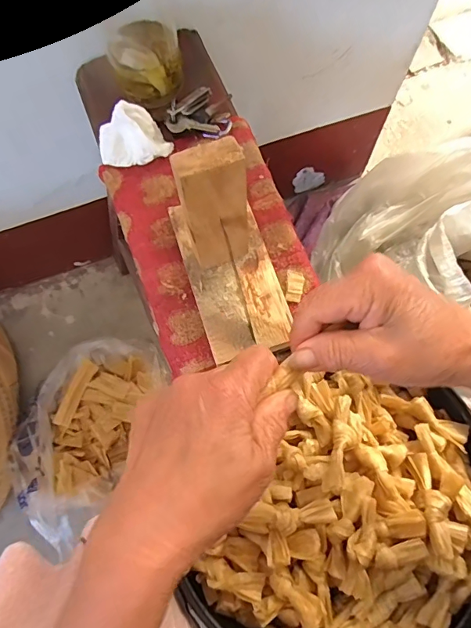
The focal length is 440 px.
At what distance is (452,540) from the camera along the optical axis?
13.94 inches

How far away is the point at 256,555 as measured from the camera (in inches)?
15.00

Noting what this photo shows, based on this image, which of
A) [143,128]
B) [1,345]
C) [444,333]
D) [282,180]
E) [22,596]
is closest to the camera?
[444,333]

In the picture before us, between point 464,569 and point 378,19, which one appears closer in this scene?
point 464,569

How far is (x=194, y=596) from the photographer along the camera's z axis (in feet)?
1.217

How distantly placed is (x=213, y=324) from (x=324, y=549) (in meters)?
0.206

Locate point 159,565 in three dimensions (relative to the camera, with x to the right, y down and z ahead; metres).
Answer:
(-0.034, 0.113, 0.197)

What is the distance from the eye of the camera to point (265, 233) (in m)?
0.398

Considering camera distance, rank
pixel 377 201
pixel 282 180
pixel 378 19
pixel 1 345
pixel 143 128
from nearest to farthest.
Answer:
pixel 143 128
pixel 378 19
pixel 377 201
pixel 1 345
pixel 282 180

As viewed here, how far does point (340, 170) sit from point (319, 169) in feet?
0.161

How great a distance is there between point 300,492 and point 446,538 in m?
0.116

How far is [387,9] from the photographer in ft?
1.824

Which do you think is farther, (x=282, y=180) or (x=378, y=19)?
(x=282, y=180)

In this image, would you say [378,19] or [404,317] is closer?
[404,317]

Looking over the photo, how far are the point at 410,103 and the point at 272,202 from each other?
0.812m

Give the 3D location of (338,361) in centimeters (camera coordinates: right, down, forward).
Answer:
(5.7, 2.6, 24.3)

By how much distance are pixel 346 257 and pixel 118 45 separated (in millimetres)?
401

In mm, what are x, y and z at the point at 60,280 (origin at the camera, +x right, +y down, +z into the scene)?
(-346, -66, 869)

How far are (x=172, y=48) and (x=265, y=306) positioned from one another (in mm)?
269

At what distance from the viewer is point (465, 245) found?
60.2cm

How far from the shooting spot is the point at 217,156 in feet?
0.871

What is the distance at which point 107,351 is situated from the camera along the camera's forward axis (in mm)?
713

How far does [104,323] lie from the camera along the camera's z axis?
2.756 ft
